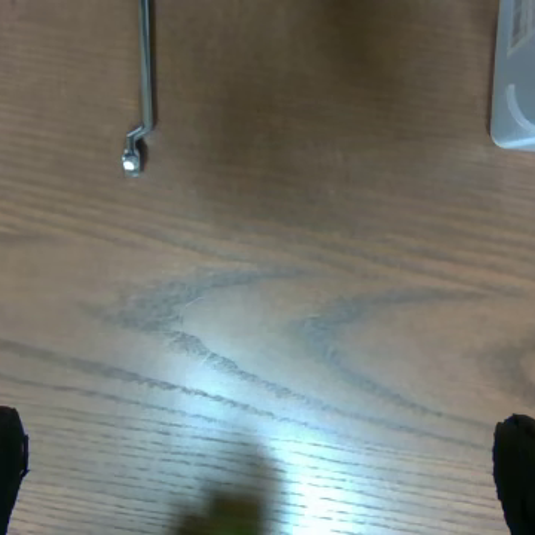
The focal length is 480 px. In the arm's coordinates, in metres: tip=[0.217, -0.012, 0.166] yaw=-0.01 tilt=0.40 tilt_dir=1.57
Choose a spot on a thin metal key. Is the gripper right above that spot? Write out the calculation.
Thin metal key: at (133, 158)
Where the gripper would land: (261, 311)
Gap right in the image: about -0.071 m
Gap up in the image: about 0.085 m
Image right, in the arm's axes = (cos(yaw), sin(yaw)) = (cos(-0.01), sin(-0.01)) = (1.000, -0.010)
Image up, in the arm's axes = (-sin(yaw), cos(yaw)) = (0.010, 1.000)
Move = gap right * image right + gap up * image up = -0.071 * (1.000, -0.010) + 0.085 * (0.010, 1.000) = (-0.070, 0.086) m
Goal = tip + move = (0.217, -0.012) + (-0.070, 0.086) = (0.147, 0.074) m
Distance to move = sqrt((-0.070)^2 + 0.086^2) = 0.111 m
Lined up (within 0.02 m)? 0.111 >= 0.02, so no
